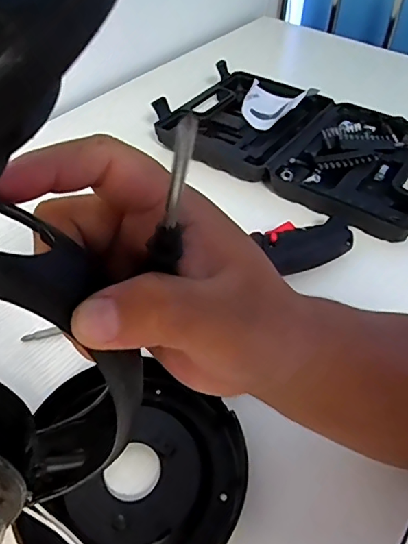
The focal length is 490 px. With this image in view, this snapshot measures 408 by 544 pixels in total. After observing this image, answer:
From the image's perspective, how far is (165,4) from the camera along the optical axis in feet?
4.171

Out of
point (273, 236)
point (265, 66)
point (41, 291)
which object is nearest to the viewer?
point (41, 291)

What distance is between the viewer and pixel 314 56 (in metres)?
1.047

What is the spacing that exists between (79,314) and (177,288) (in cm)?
2.9

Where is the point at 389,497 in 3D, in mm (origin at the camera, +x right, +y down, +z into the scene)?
(117, 141, 327)

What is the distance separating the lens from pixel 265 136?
648mm

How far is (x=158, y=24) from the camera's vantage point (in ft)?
4.339

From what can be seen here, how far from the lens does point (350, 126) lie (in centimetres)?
65.3

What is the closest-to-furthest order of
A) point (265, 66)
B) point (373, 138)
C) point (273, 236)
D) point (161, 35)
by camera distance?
point (273, 236)
point (373, 138)
point (265, 66)
point (161, 35)

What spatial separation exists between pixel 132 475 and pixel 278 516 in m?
0.103

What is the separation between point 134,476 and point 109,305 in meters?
0.254

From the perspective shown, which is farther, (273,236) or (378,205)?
(378,205)

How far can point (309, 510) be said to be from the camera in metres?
0.338

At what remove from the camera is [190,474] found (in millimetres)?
352

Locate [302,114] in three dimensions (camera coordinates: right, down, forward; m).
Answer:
(0.145, -0.234, 0.707)

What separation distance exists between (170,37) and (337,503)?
1.307 m

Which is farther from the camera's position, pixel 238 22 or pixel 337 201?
pixel 238 22

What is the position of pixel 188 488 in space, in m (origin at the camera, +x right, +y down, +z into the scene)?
(-0.010, 0.145, 0.347)

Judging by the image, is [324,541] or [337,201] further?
[337,201]

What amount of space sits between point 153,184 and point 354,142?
0.512 m

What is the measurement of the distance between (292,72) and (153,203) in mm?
1100

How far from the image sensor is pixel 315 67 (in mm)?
1074

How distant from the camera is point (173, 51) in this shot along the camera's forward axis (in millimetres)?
1386
